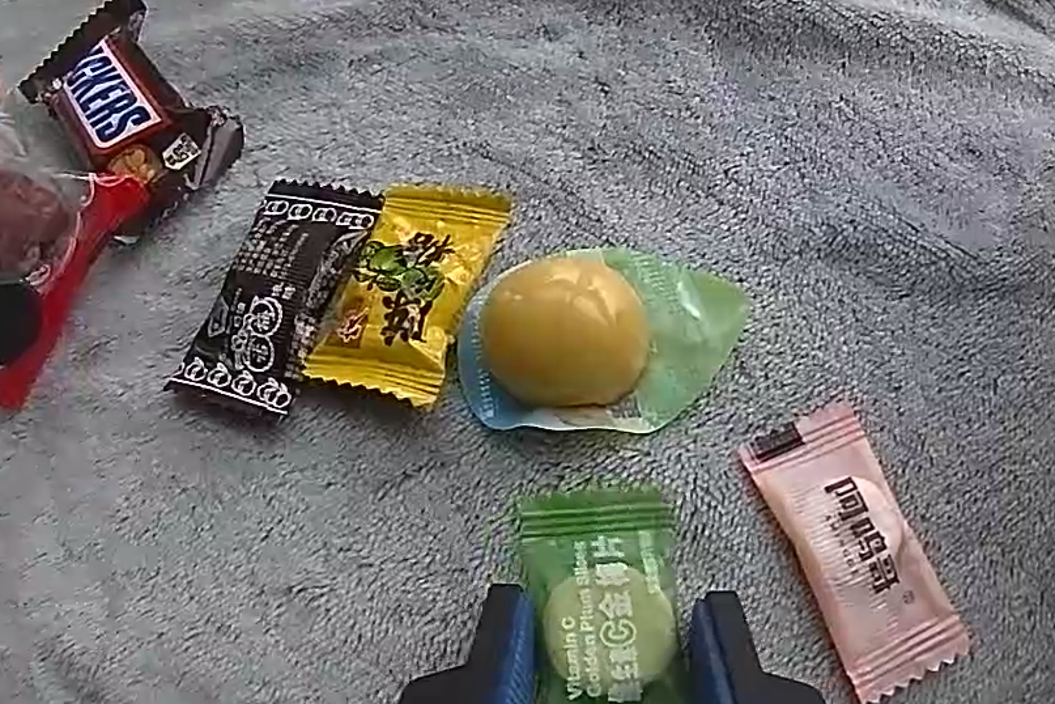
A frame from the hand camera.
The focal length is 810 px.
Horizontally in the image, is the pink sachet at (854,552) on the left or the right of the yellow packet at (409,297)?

Right.

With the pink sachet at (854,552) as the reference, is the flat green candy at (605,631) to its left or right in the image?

Left.

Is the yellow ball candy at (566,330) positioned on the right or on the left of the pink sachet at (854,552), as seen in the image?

Left.

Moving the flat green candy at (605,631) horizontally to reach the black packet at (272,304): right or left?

Left.

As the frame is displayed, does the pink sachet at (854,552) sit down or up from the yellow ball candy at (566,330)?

Down.

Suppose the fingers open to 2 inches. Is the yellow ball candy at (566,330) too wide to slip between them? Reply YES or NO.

NO.

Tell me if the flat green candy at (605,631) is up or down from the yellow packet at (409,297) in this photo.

Down.

